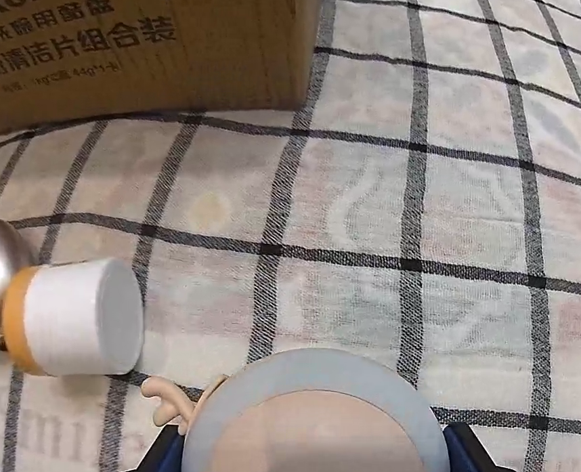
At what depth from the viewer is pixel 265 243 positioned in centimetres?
16.0

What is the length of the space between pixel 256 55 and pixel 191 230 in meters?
0.075

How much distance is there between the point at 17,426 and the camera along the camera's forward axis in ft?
0.437

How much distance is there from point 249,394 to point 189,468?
2.5 cm

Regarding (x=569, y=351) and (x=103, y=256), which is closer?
(x=569, y=351)

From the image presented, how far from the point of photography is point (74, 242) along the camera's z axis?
0.168 metres

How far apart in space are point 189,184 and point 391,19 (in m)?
0.156

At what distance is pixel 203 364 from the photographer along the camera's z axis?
14.1 cm

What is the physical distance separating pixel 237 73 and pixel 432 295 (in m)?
0.119

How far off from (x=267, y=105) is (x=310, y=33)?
1.52 inches

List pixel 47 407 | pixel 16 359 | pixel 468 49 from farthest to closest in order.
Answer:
pixel 468 49
pixel 47 407
pixel 16 359

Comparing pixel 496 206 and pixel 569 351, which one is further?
pixel 496 206

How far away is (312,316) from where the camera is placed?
0.479 ft

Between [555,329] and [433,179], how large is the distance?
0.079m

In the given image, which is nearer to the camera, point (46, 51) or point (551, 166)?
point (46, 51)

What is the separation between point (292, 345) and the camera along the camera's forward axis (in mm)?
142

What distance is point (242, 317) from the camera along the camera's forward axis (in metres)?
0.147

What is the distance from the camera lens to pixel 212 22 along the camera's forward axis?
14.1 cm

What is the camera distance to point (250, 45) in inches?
5.94

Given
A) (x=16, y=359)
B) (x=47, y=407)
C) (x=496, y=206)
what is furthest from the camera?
(x=496, y=206)

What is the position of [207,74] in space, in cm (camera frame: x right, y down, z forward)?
(-3.5, -7.0, 16.8)

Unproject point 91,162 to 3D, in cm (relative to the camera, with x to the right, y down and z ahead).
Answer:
(-9.6, -3.9, 18.6)

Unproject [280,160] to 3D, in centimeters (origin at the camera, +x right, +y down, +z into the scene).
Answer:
(-0.4, -3.2, 17.7)
